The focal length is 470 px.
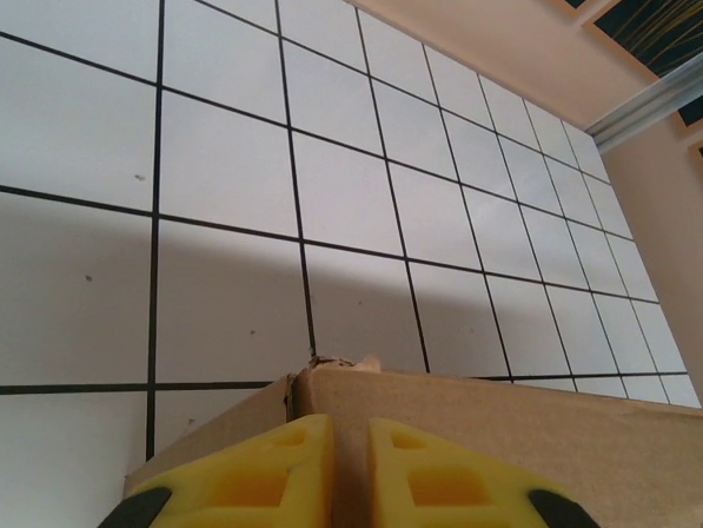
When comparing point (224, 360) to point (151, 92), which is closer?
point (224, 360)

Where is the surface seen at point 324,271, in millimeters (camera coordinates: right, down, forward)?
(-19, 5, 331)

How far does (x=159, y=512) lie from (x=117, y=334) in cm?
20.0

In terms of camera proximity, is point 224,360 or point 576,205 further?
point 576,205

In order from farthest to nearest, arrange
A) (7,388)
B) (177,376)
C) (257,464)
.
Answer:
(177,376) → (7,388) → (257,464)

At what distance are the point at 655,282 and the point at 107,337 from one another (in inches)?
29.56

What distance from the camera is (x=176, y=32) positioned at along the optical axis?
0.338 m

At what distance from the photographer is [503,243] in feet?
1.596

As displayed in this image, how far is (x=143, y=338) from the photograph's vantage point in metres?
0.241

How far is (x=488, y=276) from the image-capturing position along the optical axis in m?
0.447

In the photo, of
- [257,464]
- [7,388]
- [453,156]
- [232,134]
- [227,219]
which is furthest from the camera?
[453,156]

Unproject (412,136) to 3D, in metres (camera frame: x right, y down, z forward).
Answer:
(0.061, -0.127, 0.468)

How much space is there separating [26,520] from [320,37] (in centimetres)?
42.3

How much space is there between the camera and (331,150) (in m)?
0.387

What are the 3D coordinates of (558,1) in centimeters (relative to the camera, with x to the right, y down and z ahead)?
(25.7, -32.5, 58.3)

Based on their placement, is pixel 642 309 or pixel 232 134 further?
pixel 642 309

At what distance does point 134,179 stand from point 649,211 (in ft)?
2.555

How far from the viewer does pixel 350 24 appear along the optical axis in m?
0.483

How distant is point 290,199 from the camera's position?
13.34 inches

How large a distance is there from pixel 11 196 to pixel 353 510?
0.783ft

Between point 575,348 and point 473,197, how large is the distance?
7.49 inches

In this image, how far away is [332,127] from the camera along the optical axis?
0.400m

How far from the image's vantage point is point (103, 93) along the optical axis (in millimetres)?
283
